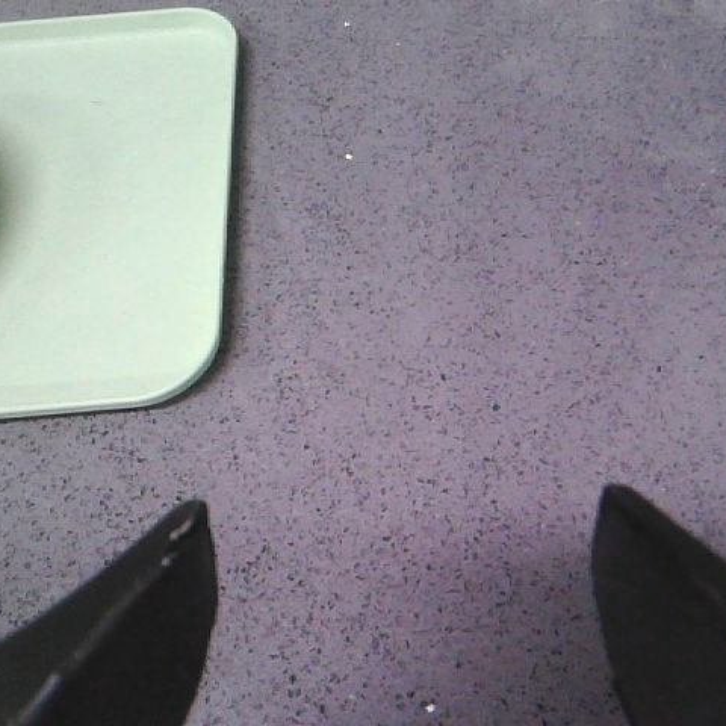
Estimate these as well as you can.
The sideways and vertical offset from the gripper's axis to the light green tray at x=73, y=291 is 16.3 centimetres left and 3.2 centimetres down.
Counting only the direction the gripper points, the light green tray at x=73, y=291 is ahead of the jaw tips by 25.0 centimetres.
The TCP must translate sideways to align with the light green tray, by 16.3 centimetres left.
